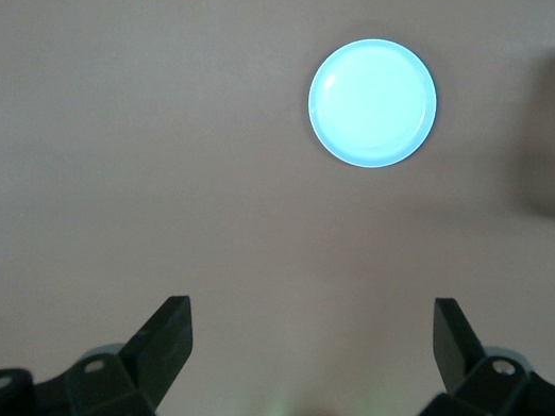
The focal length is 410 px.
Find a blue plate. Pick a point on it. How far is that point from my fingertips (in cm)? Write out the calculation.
Where the fingertips would meet: pixel (312, 321), depth ~ 16.4 cm
Blue plate: pixel (373, 94), depth ~ 61.2 cm
Forward = object depth - fingertip depth = 61.2 - 16.4 = 44.8 cm
Right of the fingertips ~ 6.3 cm
Down from the fingertips ~ -16.8 cm
Straight-line distance = sqrt(forward**2 + right**2 + down**2) = sqrt(44.8**2 + 6.3**2 + (-16.8)**2) = 48.3 cm
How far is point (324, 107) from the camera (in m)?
0.617
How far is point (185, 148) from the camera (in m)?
0.646
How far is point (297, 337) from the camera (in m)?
0.686
